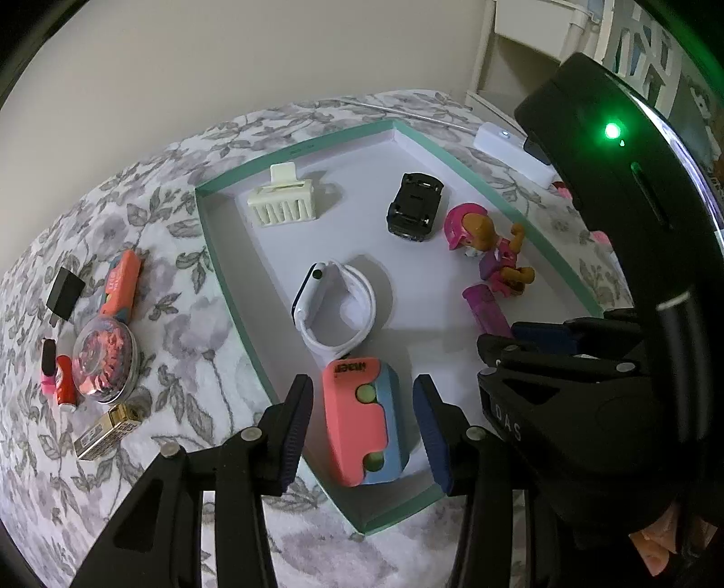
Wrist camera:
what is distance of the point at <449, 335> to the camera 7.3 inches.
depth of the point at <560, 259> 7.4 inches.
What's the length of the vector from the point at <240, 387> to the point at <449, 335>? 5.7 inches.
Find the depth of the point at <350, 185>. 9.9 inches.
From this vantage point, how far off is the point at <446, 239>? 8.8 inches.
